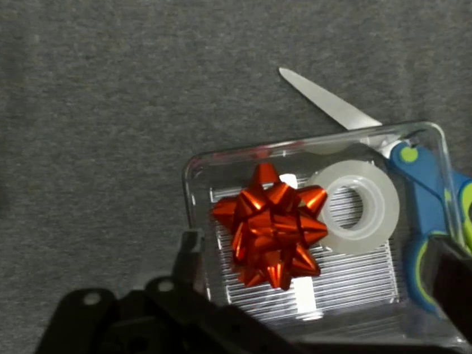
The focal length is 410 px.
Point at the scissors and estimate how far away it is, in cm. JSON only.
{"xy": [412, 159], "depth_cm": 24.4}
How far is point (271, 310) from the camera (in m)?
0.24
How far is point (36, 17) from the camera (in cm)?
23.8
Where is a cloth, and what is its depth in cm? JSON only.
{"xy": [99, 89], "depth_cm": 23.9}
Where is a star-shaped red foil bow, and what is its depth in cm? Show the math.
Position in the image: (267, 217)
Endpoints: (269, 163), (269, 283)
Size in pixels = 283 - 163 = 120 px
Physical size ≈ 6.4 cm
Distance from the camera = focal length × physical size / size in pixels = 410 × 6.4 / 120 = 21.9 cm
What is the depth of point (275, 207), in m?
0.21
